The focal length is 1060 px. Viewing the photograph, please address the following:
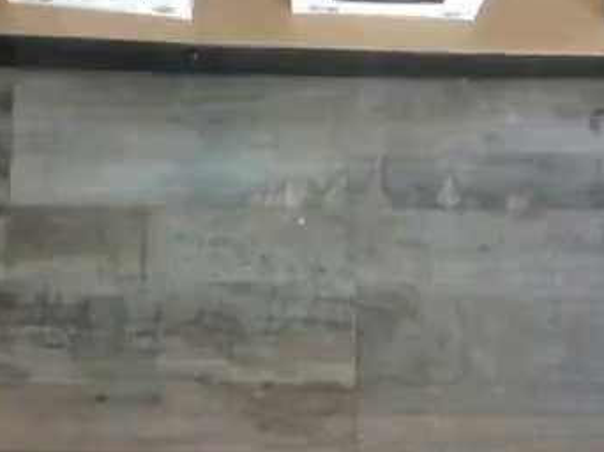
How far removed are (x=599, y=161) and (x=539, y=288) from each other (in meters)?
0.10

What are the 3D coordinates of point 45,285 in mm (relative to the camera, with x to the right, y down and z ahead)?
(-181, 42, 746)

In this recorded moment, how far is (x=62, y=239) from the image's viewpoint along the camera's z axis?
2.467 feet

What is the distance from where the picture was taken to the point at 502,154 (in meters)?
0.77

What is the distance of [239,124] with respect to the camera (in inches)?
30.25

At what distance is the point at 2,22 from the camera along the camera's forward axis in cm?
70.3

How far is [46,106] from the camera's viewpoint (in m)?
0.77

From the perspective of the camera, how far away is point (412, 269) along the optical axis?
0.75 m

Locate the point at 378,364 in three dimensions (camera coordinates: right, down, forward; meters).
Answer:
(0.054, 0.097, 0.738)

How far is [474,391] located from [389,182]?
159mm

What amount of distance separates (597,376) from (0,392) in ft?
1.36

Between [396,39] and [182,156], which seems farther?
[182,156]

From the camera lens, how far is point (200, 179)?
76.1 cm

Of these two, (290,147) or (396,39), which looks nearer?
(396,39)

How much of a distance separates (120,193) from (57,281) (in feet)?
0.25

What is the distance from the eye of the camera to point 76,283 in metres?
0.75

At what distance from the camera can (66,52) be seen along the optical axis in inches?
29.37

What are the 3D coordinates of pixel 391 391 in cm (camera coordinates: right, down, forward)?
(6.2, 11.5, 73.5)

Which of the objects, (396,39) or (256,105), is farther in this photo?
(256,105)

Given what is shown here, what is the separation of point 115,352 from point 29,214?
4.56 inches

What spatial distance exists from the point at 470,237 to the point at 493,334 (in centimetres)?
7.0
